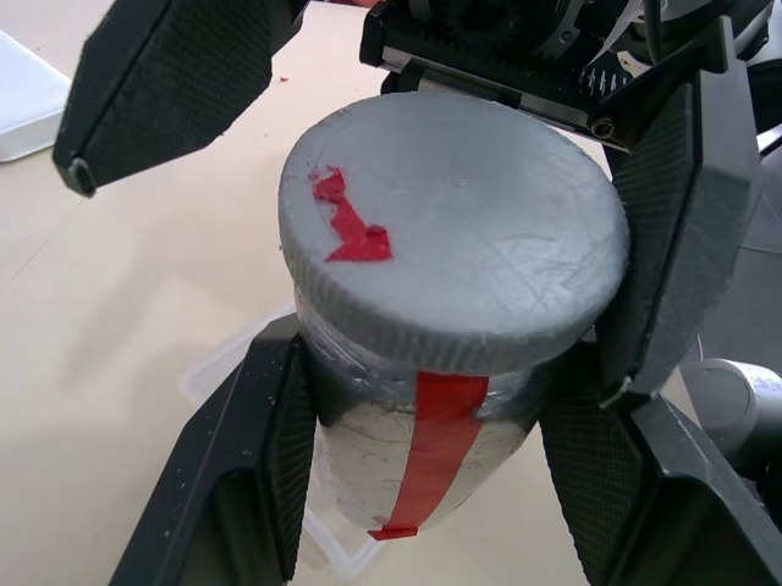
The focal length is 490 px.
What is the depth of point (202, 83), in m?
0.07
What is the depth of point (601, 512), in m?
0.07
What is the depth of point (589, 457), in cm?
7.0
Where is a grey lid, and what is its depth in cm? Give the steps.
Position in the image: (504, 220)
Endpoints: (279, 209), (625, 259)
Size in pixels = sqrt((625 - 279)^2 + (259 - 209)^2) = 350 px
Real size ≈ 4.4 cm
Depth = focal length * real size / size in pixels = 490 * 4.4 / 350 = 6.2 cm
